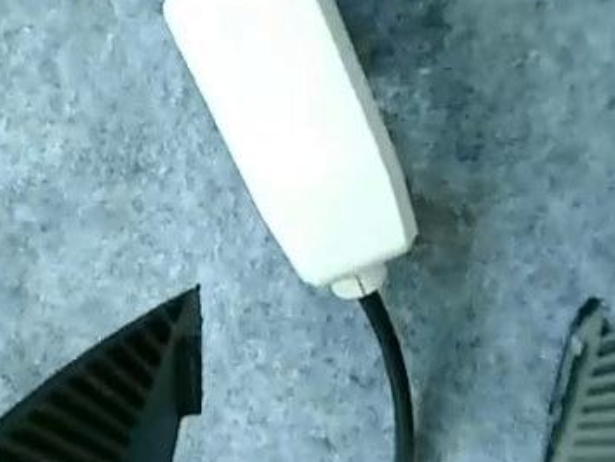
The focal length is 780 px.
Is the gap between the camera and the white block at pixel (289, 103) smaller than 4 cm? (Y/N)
N.
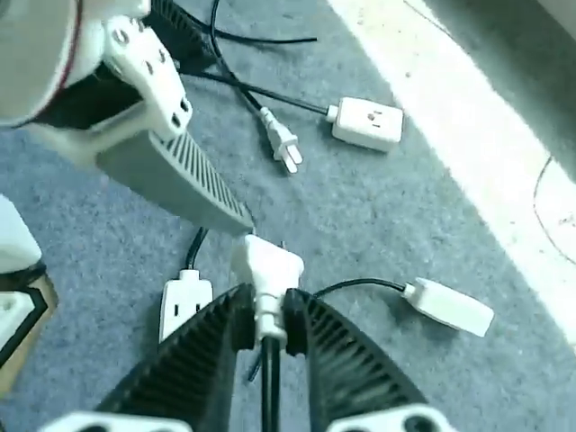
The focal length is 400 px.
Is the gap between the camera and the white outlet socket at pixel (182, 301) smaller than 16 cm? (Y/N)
N.
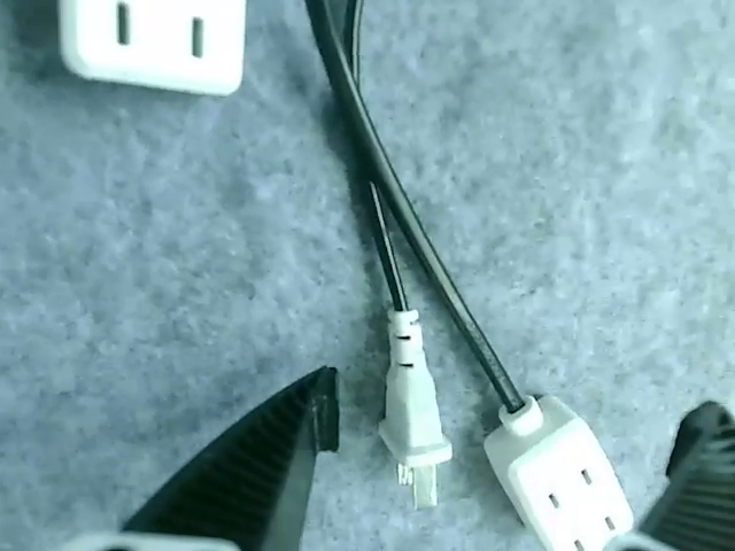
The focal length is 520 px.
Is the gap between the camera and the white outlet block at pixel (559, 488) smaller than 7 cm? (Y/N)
N.
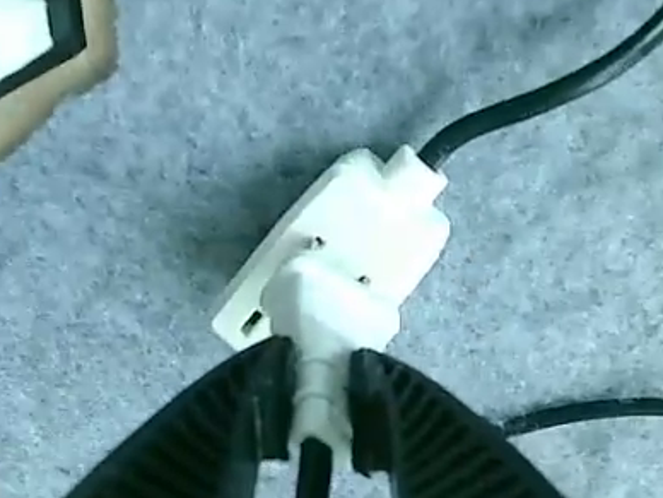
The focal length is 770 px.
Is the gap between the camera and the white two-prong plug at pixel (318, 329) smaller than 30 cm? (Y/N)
Y.
